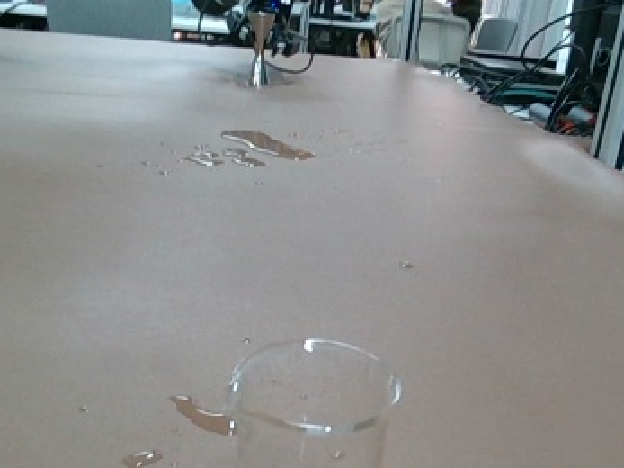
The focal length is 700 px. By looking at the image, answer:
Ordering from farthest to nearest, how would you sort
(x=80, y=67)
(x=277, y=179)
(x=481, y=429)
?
(x=80, y=67), (x=277, y=179), (x=481, y=429)

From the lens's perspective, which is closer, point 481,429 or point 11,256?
point 481,429

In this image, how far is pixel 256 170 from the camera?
0.669 metres

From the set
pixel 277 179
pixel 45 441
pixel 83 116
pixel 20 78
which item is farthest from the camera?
pixel 20 78

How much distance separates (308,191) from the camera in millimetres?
617

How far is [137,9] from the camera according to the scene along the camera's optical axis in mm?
2672

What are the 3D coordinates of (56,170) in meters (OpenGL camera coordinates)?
(-0.217, 0.053, -0.611)

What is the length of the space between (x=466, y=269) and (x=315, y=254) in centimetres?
10.3

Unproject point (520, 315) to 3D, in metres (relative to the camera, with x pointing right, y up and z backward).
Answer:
(0.123, -0.048, -0.402)

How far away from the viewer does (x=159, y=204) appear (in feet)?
1.798

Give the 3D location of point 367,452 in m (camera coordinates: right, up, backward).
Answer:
(0.017, -0.067, -0.208)

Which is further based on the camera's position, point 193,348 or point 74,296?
point 74,296

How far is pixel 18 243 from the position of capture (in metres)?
0.448

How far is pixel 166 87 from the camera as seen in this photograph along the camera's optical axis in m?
1.096

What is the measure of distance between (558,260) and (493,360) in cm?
18.0

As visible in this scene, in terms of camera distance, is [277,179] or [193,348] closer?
[193,348]

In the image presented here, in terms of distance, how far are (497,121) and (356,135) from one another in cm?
31.7

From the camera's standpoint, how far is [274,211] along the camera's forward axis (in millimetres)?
552

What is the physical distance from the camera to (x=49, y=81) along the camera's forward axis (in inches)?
41.37

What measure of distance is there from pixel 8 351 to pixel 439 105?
97.0 cm

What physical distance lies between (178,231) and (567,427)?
0.976 ft

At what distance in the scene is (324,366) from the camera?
23.4cm

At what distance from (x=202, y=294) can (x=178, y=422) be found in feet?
0.409
